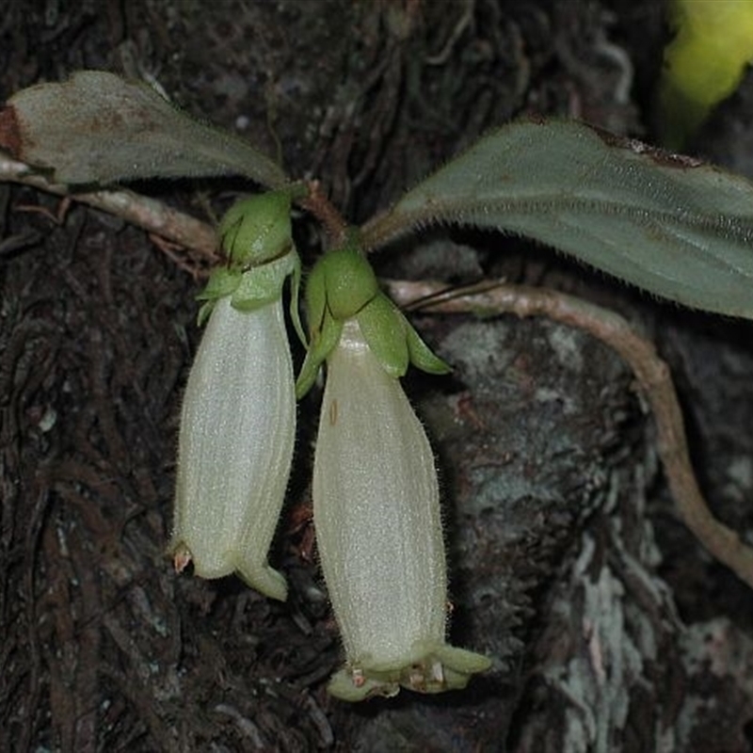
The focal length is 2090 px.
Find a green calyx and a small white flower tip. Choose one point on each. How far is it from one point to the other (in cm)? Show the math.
Green calyx: pixel (363, 305), depth: about 16.7 cm
Small white flower tip: pixel (409, 676), depth: about 16.2 cm
Difference across the image: about 2.9 cm
Depth difference = 16.7 - 16.2 = 0.5 cm
Straight-line distance = sqrt(difference across the image^2 + depth difference^2) = sqrt(2.9^2 + 0.5^2) = 2.9 cm
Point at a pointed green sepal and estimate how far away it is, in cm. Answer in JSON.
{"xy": [296, 301], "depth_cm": 17.0}
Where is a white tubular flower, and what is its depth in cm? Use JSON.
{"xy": [239, 406], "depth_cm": 16.6}
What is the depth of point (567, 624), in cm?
20.5
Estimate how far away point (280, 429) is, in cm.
16.6
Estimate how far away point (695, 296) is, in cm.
17.4
